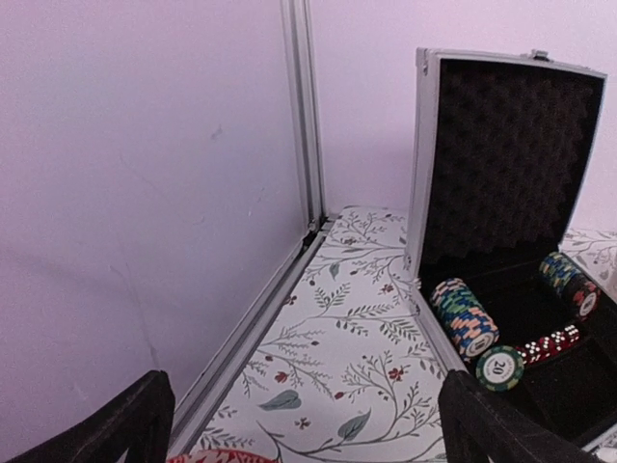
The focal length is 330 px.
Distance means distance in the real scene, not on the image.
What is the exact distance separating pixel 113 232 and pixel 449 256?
0.954ft

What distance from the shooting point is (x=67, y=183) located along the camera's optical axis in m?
0.17

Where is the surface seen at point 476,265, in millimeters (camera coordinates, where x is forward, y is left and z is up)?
(300, -172, -39)

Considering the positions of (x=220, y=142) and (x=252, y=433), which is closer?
(x=252, y=433)

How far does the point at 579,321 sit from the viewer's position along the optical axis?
0.23 m

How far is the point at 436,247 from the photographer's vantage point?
284mm

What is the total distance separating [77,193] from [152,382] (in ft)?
0.52

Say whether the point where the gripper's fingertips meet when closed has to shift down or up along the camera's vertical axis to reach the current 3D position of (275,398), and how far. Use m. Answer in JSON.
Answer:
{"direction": "down", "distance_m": 0.088}

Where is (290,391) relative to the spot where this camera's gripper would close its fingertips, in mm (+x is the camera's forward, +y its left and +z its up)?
(154, 13, -83)

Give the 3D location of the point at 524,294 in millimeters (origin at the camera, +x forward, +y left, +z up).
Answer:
(281, -225, -69)

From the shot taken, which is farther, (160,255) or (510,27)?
(510,27)

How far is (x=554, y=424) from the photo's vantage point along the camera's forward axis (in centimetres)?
15.6

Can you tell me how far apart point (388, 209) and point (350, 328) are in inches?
10.12

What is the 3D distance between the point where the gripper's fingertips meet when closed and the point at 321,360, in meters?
0.19

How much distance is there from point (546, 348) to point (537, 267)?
11.0 cm

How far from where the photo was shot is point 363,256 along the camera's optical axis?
1.341 ft

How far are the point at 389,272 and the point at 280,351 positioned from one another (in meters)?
0.16

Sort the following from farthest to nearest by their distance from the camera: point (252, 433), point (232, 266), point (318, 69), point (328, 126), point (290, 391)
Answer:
1. point (328, 126)
2. point (318, 69)
3. point (232, 266)
4. point (290, 391)
5. point (252, 433)

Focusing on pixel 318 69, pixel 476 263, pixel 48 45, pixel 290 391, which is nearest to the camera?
pixel 48 45

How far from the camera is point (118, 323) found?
8.59 inches

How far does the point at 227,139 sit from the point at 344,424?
0.943 feet

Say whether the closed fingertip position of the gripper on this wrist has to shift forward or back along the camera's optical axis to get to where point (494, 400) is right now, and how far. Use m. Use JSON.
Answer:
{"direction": "back", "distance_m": 0.025}

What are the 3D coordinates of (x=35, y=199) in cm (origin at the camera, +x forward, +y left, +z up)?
(15.0, 16.2, 1.7)

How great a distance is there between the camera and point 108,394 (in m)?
0.20

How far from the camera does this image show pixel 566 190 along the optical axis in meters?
0.27

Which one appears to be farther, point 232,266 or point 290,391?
point 232,266

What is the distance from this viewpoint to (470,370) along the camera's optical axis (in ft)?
0.75
